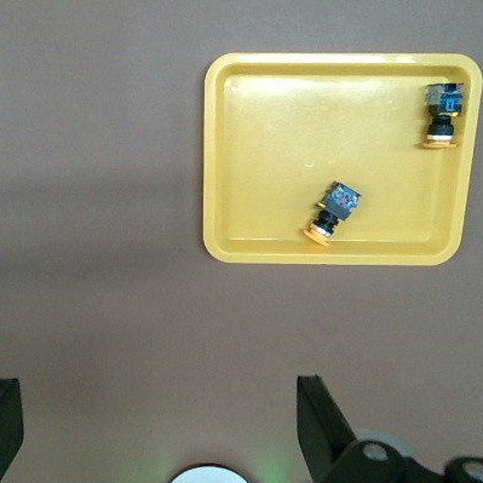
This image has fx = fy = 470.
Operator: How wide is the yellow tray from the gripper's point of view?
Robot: about 13.1 in
